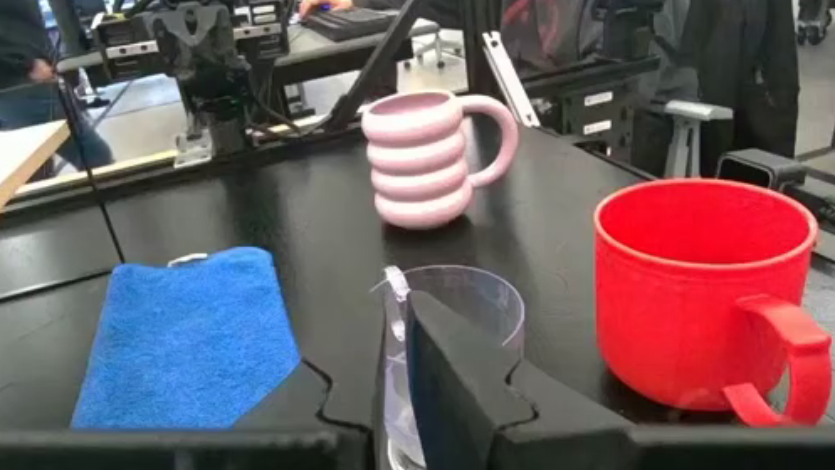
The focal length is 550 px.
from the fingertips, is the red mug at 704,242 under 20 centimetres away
No
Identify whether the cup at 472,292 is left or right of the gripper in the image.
right
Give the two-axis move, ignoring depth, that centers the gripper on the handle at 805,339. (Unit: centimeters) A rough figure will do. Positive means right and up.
[15, -5]
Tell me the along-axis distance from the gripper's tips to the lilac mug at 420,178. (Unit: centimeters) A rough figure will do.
34
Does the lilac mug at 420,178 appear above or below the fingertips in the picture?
Above
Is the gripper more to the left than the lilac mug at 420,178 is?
Yes
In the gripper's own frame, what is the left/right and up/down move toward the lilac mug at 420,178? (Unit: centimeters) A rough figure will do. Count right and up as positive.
[5, -6]
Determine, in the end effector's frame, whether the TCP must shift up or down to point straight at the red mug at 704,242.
down
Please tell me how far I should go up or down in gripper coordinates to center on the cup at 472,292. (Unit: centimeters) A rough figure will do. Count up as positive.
-6
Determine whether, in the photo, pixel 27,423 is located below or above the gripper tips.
Below
